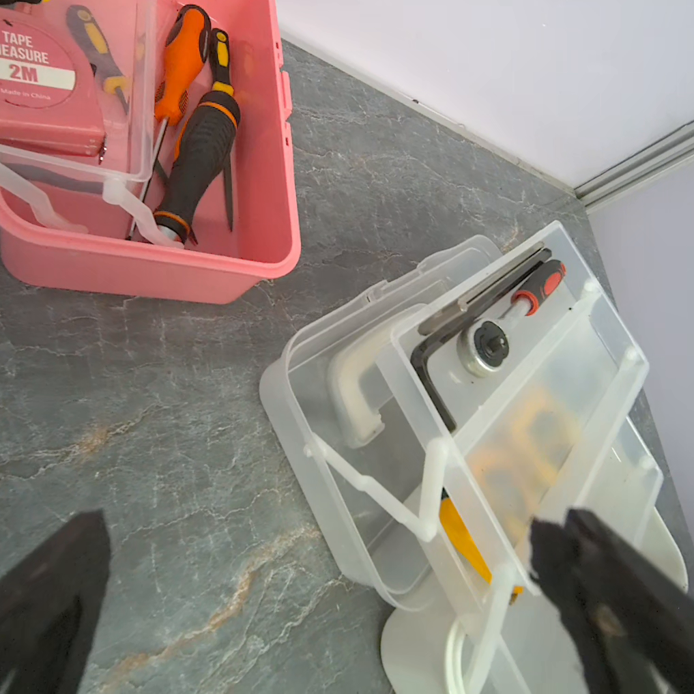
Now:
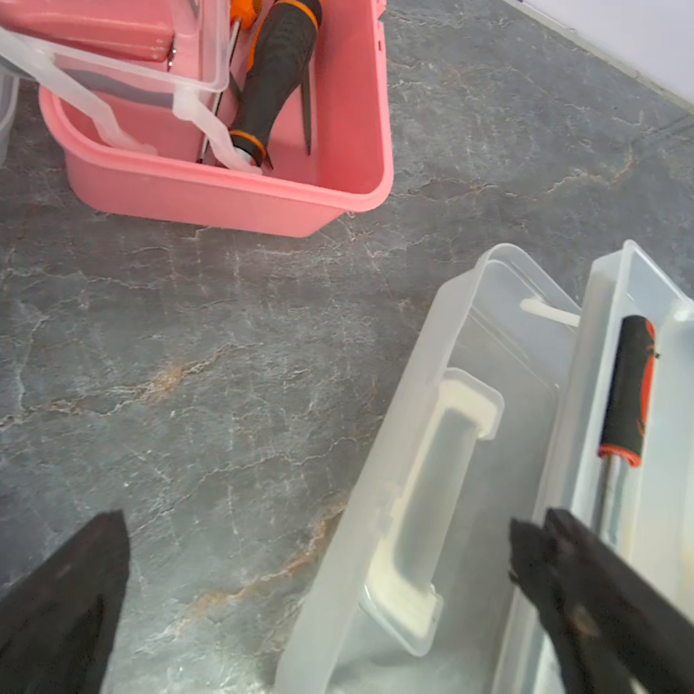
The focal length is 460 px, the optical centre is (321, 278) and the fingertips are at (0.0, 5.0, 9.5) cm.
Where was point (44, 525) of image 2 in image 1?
out of view
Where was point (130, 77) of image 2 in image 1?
[65, 170]
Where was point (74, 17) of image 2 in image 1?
[17, 122]
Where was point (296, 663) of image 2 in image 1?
out of view
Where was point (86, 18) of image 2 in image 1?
[28, 123]
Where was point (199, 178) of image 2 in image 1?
[127, 252]
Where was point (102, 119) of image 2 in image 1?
[38, 204]
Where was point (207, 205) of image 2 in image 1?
[134, 276]
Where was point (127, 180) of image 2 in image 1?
[59, 256]
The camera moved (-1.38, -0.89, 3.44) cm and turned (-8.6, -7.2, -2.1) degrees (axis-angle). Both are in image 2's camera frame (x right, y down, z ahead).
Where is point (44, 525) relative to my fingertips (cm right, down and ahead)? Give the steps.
In image 1: out of view, so can't triangulate
Depth by eye ≈ 19.6 cm
Right of the camera ≈ -11.9 cm
Down from the camera ≈ 9.9 cm
From the fingertips = (right, down, depth) − fingertips = (-11.9, 9.9, 19.6) − (0.0, 5.0, 9.5) = (-11.9, 4.9, 10.1) cm
Is that point where the fingertips would close? no
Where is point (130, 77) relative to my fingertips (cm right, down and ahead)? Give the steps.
In image 1: (65, 170)
Lens distortion: small, but non-square pixels can throw off triangulation
Depth by eye ≈ 15.7 cm
Right of the camera ≈ -6.5 cm
Down from the camera ≈ -6.4 cm
From the fingertips = (right, down, depth) − fingertips = (-6.5, -6.4, 15.7) − (0.0, 5.0, 9.5) = (-6.5, -11.4, 6.2) cm
Is that point where the fingertips would close? no
